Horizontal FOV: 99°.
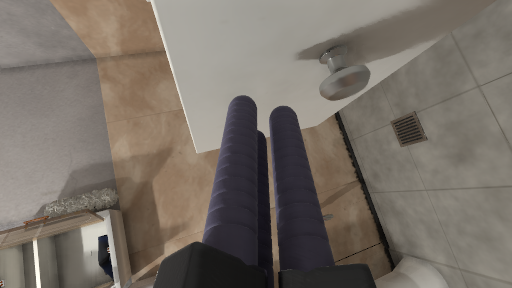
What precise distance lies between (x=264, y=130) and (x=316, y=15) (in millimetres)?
216

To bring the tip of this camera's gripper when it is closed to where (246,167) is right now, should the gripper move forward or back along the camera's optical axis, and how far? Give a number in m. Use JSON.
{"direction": "back", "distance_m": 0.058}

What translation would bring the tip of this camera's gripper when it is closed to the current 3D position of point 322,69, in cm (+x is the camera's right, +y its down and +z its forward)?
(5.2, -4.3, 3.8)

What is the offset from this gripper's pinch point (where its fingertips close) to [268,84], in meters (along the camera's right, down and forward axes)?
(0.008, -0.031, 0.037)

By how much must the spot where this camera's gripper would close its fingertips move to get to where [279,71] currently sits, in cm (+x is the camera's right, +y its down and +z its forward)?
(1.5, -3.6, 2.1)

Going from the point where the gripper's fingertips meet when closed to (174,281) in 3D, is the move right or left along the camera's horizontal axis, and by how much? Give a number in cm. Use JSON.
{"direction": "left", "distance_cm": 2.0}

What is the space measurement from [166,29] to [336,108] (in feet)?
0.891

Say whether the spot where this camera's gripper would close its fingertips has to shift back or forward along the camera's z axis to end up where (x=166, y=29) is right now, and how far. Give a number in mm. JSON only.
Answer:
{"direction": "back", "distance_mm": 45}

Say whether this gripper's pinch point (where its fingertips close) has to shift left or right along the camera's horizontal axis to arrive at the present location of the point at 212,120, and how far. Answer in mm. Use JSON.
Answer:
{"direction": "left", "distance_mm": 46}

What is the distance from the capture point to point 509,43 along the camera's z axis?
1.860ft

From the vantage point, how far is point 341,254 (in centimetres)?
109.3

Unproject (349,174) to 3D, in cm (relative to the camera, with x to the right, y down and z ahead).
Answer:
(51.7, 16.9, 120.9)

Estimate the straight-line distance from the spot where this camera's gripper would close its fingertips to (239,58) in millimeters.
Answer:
37

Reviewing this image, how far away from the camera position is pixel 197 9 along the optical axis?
9.0 cm

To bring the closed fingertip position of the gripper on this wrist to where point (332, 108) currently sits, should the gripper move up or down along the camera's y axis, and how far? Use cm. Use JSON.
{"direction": "up", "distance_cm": 3.3}

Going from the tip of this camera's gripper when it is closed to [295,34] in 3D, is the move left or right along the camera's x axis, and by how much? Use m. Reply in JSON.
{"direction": "right", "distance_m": 0.020}

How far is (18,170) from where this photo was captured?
0.915 metres

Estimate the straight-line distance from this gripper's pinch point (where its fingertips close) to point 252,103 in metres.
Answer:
0.021

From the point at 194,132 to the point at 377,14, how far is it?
0.624 ft

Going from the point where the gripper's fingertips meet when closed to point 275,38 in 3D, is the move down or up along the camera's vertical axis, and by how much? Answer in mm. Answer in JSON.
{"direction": "up", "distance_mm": 42}
